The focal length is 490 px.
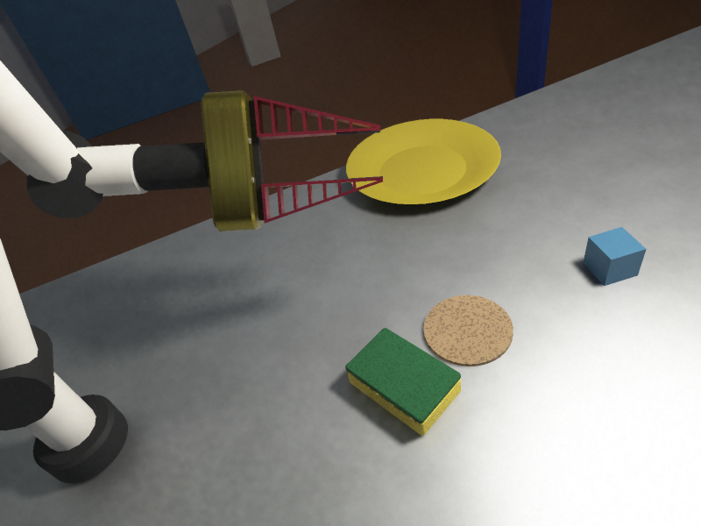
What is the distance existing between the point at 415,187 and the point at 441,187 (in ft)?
0.12

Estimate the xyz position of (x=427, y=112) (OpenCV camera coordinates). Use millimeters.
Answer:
(345, -676, 2218)

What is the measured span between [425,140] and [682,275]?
1.336 feet

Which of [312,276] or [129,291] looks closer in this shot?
[312,276]

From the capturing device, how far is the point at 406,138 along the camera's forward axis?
791mm

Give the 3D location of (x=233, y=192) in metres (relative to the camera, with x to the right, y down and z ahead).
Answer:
(-0.103, -0.062, 0.432)

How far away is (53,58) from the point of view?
2363 mm

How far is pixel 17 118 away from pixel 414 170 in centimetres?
51.0

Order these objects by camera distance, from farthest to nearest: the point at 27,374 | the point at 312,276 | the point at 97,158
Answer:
the point at 312,276
the point at 97,158
the point at 27,374

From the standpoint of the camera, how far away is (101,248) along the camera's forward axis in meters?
1.89

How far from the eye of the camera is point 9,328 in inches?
14.35

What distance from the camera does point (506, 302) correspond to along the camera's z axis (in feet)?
1.75

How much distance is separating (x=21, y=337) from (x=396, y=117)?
2.04 m

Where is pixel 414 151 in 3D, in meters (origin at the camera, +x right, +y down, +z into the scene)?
(0.101, -0.175, 0.773)

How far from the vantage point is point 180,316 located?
603mm

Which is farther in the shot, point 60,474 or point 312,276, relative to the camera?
point 312,276

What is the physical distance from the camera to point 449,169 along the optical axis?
2.366 ft

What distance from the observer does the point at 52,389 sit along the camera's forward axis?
39.7 cm

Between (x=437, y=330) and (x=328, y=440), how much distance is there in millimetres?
158

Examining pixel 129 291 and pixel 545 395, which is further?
pixel 129 291

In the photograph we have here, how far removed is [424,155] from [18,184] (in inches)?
94.02

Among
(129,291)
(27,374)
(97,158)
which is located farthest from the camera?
(129,291)

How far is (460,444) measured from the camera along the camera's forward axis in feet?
1.41
